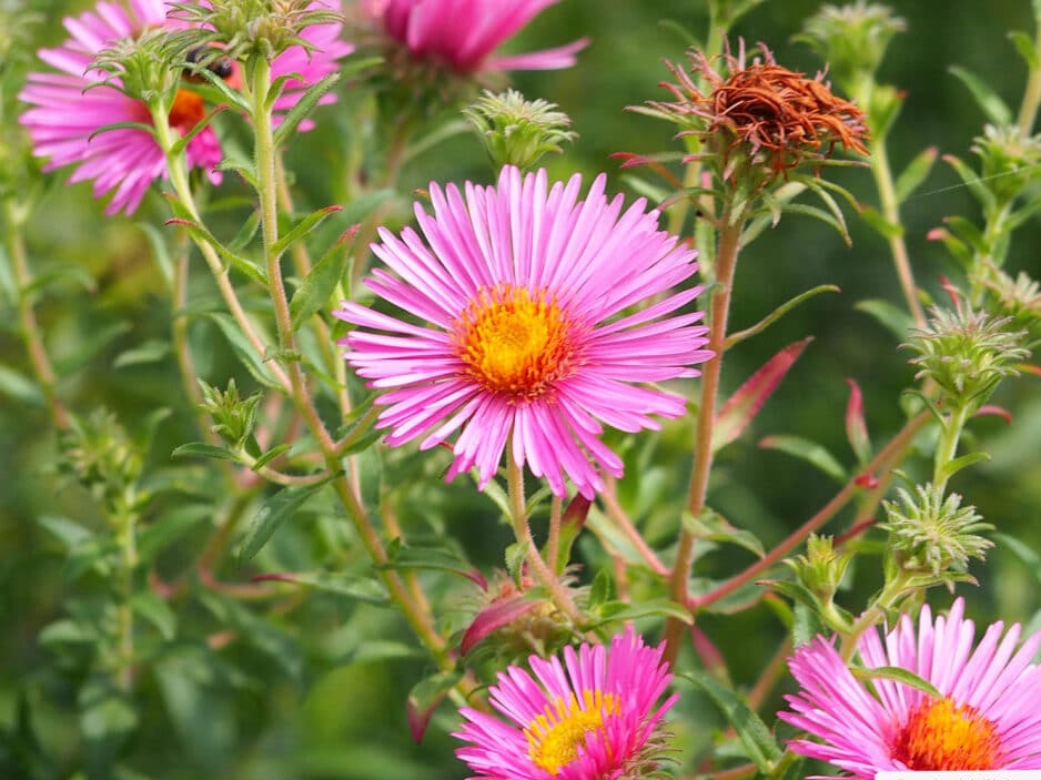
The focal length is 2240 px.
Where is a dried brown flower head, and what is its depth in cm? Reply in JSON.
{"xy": [767, 115], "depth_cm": 25.7}
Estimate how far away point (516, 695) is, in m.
0.257
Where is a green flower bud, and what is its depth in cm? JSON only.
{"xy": [967, 353], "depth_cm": 26.0}
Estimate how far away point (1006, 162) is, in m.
0.297
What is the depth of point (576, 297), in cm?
27.0
